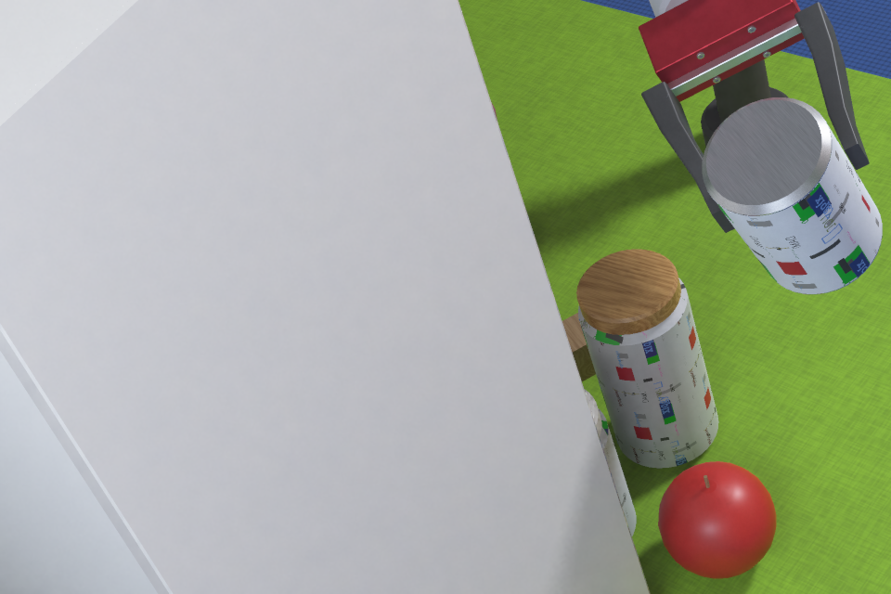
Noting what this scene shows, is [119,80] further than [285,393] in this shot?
No

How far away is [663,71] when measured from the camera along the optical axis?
1.07m

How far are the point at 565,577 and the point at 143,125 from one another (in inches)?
17.96

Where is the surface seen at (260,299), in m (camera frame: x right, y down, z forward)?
(-0.078, 0.001, 0.743)

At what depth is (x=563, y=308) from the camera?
1366 millimetres

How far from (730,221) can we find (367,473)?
279 millimetres

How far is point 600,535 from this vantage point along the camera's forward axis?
1035 millimetres

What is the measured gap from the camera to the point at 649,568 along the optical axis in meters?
1.17

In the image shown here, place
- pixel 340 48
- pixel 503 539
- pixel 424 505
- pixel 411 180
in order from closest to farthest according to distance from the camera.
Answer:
pixel 340 48
pixel 411 180
pixel 424 505
pixel 503 539

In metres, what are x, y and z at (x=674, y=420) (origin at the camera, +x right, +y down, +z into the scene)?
(0.154, 0.084, 1.189)

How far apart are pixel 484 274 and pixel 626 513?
1.169 feet

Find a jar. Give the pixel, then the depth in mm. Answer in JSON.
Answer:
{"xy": [647, 357], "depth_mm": 1144}

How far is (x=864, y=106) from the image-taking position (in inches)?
56.56

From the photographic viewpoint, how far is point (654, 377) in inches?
45.56

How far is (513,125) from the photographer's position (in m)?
1.54

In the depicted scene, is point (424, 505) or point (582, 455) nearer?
point (424, 505)

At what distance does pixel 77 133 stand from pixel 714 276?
0.79 metres

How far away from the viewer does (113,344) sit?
68.3 centimetres
